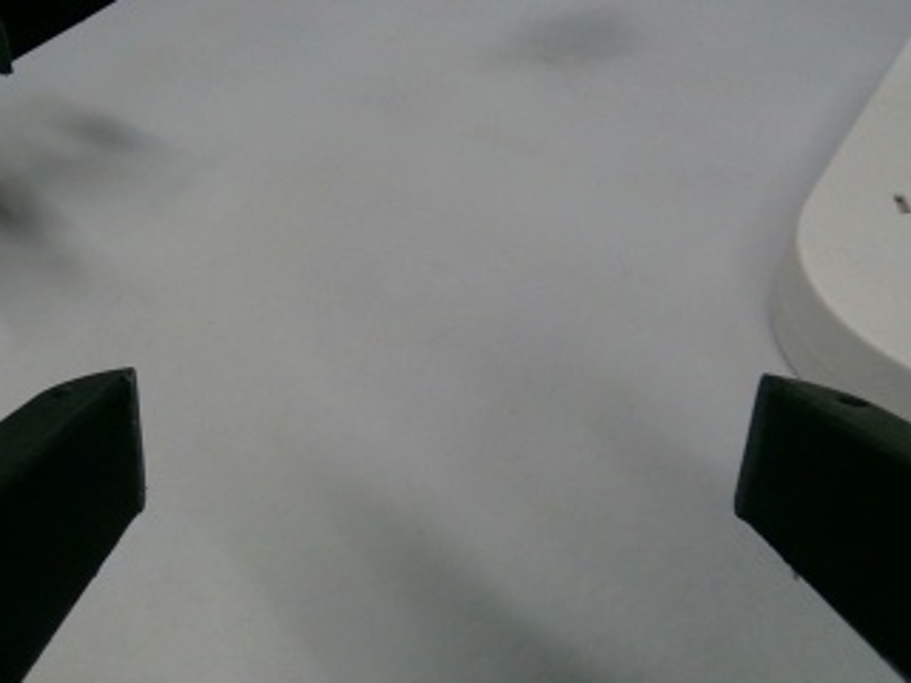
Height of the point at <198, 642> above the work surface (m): 0.00
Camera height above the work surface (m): 0.16
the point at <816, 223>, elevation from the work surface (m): 0.03
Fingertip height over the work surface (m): 0.07
